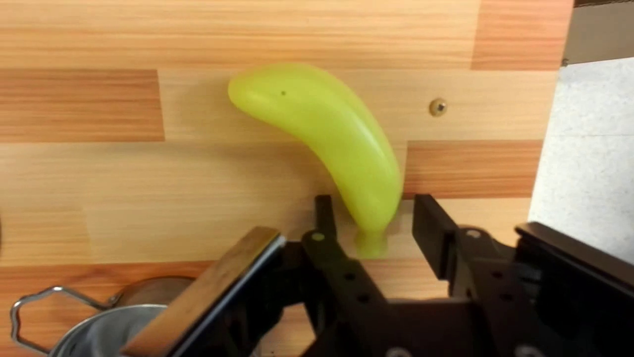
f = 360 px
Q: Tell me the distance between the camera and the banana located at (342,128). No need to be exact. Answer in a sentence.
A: It's 14 centimeters away.
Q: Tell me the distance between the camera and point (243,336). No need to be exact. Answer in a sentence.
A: It's 10 centimeters away.
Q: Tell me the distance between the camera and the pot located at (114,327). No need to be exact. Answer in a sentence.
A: It's 16 centimeters away.
